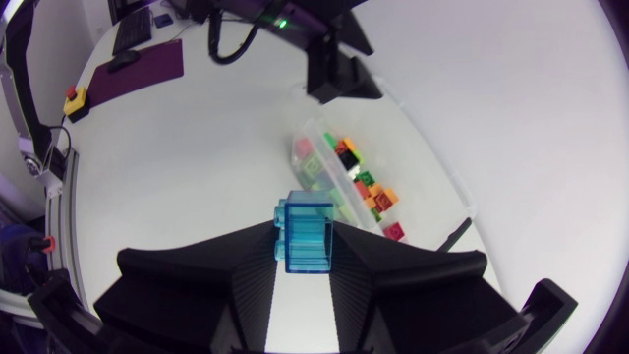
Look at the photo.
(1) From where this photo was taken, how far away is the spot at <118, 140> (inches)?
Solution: 14.6 in
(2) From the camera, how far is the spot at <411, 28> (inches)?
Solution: 19.1 in
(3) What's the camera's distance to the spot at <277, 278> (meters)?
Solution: 0.321 m
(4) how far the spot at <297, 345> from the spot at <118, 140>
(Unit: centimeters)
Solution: 54.2 cm
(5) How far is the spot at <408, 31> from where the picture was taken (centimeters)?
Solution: 50.2 cm
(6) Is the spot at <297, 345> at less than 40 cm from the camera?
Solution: Yes
